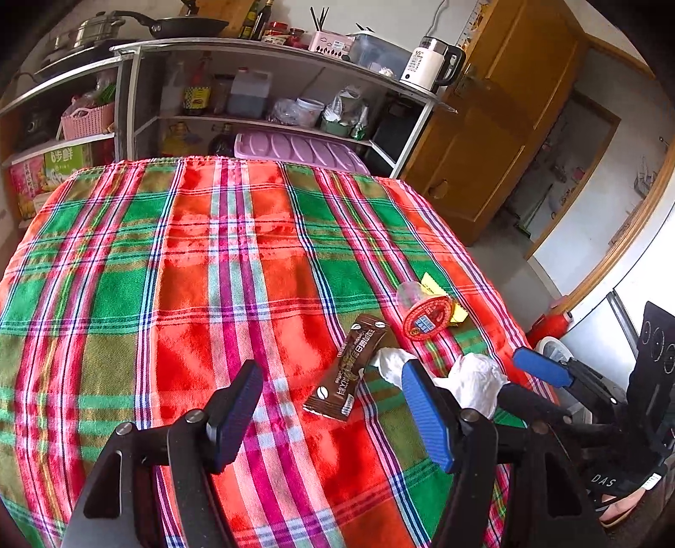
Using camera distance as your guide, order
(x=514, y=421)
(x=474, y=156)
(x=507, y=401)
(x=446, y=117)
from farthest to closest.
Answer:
1. (x=474, y=156)
2. (x=446, y=117)
3. (x=514, y=421)
4. (x=507, y=401)

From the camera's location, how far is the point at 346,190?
1.164 feet

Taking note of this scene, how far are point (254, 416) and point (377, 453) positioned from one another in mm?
78

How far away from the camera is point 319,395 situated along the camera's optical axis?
0.138 m

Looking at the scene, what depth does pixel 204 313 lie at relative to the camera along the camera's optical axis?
156 millimetres

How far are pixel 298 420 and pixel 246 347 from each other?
5.5 centimetres

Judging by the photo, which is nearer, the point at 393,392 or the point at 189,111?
the point at 393,392

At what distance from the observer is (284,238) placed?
9.38 inches

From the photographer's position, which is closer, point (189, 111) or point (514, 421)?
point (514, 421)

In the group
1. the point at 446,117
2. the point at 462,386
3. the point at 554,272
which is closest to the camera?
the point at 462,386

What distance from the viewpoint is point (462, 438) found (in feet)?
0.203

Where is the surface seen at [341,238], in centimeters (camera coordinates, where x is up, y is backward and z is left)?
(3.8, -27.3, -0.4)

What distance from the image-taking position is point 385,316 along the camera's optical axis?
0.705 ft

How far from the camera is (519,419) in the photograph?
177 mm

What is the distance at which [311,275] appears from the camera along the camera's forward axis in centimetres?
21.3

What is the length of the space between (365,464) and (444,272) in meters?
0.235

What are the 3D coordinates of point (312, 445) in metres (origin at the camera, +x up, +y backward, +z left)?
(-0.095, -0.122, 0.014)

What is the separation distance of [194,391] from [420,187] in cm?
128.6

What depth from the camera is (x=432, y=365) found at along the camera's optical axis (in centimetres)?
19.4

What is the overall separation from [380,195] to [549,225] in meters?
2.594

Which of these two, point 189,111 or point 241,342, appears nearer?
point 241,342

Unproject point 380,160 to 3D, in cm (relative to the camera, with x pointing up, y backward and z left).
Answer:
(52.9, -111.7, -19.6)

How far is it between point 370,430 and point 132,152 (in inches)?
39.23
